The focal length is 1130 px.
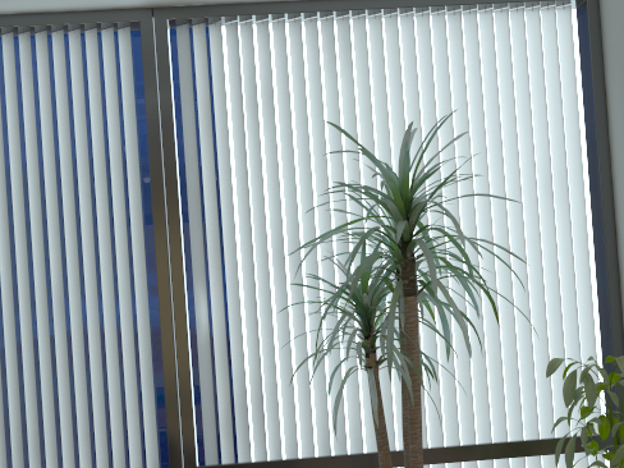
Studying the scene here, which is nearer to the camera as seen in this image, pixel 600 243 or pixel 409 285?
pixel 409 285

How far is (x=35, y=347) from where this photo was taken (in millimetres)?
5583

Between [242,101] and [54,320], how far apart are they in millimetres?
1433

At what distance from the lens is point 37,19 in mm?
5554

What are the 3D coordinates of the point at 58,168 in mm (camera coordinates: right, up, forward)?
(-1265, 326, 5660)

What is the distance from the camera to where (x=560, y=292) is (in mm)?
5713

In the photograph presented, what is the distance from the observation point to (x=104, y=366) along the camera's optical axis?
5601 millimetres

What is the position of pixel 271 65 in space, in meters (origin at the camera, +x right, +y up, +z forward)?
(-0.20, 0.84, 5.70)

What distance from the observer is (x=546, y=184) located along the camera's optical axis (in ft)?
18.9

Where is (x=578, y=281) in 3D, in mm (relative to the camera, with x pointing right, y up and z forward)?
(1367, -247, 5765)

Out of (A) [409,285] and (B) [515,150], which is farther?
(B) [515,150]

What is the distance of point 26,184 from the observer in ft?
18.5

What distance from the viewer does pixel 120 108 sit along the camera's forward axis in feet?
18.7

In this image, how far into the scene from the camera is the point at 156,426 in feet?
18.4

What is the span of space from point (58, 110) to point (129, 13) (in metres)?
0.60

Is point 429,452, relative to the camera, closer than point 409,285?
No

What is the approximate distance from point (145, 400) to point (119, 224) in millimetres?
885

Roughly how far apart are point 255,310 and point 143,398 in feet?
2.31

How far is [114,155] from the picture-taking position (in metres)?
5.64

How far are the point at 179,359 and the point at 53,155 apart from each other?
1.19 m

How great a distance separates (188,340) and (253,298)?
39cm
